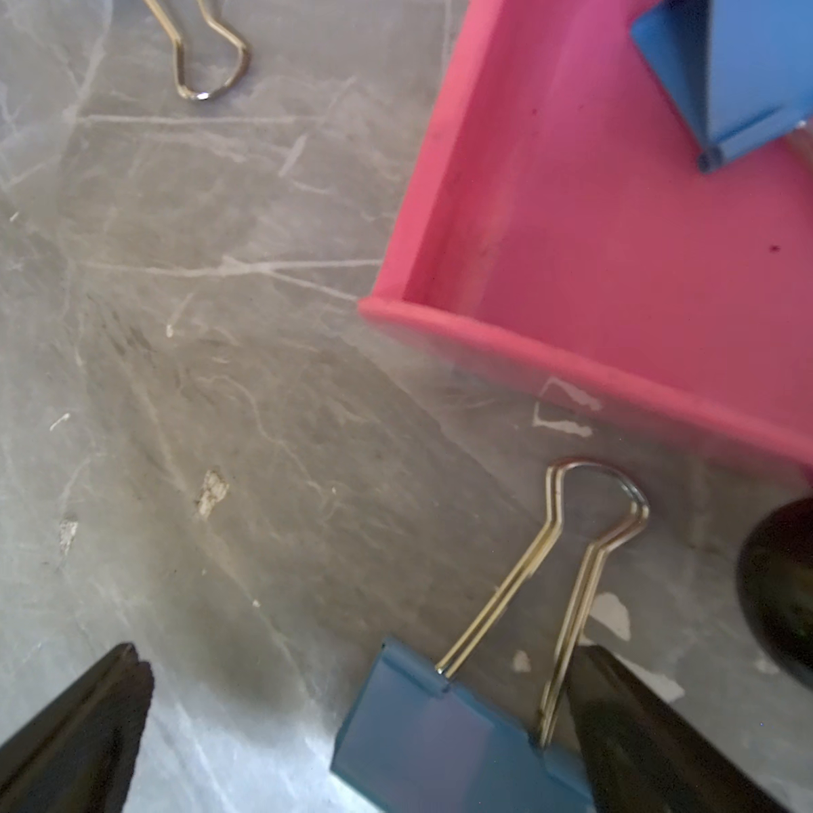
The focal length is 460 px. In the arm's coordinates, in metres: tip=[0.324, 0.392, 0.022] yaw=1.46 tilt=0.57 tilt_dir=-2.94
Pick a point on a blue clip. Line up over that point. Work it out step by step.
Blue clip: at (446, 733)
Going straight down, the gripper lands at: (365, 639)
Gap right in the image ≈ 0.019 m
Gap up in the image ≈ -0.017 m
Image right, in the arm's axes = (cos(yaw), sin(yaw)) = (cos(1.46), sin(1.46)) = (0.111, 0.994)
Image up, in the arm's axes = (-sin(yaw), cos(yaw)) = (-0.994, 0.111)
Move = gap right × image right + gap up × image up = 0.019 × (0.111, 0.994) + (-0.017) × (-0.994, 0.111) = (0.019, 0.017) m
Target = tip + move = (0.324, 0.392) + (0.019, 0.017) = (0.343, 0.409) m
Length of the move = √(0.019² + 0.017²) = 0.025 m
Lined up already (within 0.02 m)? 0.025 ≥ 0.02, so no
